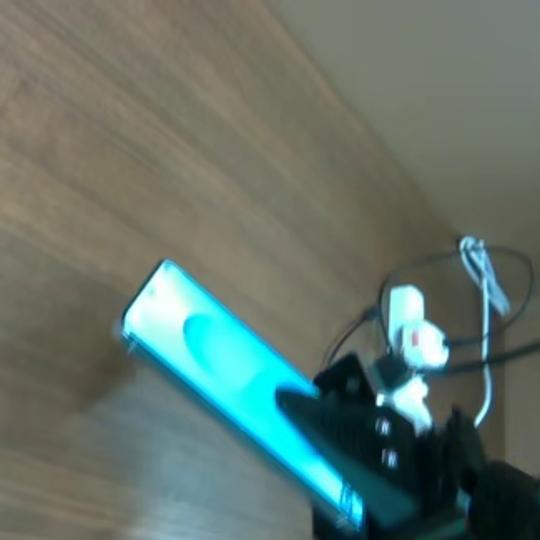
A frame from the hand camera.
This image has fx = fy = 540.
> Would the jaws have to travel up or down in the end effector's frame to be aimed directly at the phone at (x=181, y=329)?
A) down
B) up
A)
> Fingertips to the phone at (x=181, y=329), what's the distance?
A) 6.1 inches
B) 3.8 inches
A)
